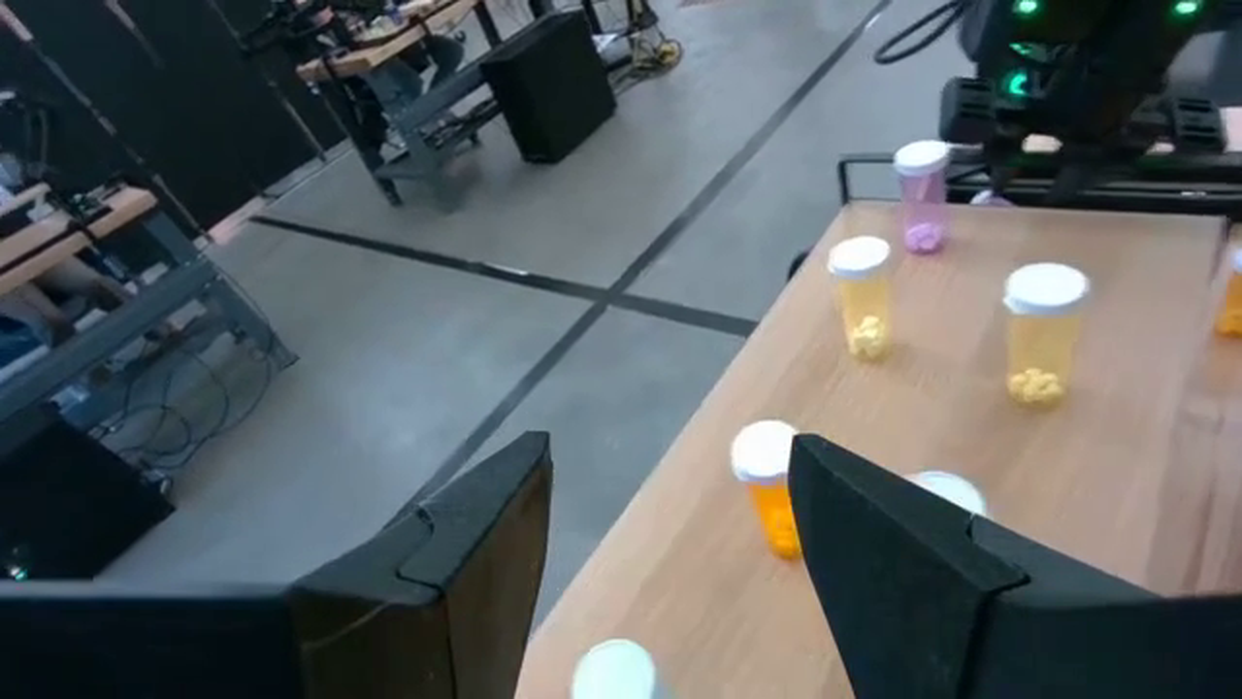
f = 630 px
<question>What's the minimum gripper opening that fits around the yellow medicine bottle at x=1045, y=288? I need it in centimeters.</question>
<answer>Around 2.6 cm</answer>
<question>Which one is deeper in the image, the yellow medicine bottle at x=1045, y=288 or the pink bottle at x=920, y=162?</question>
<answer>The pink bottle</answer>
<question>Can you measure the yellow medicine bottle at x=1045, y=288 to the pink bottle at x=920, y=162? I need it in centimeters.</question>
<answer>Around 12.3 cm</answer>
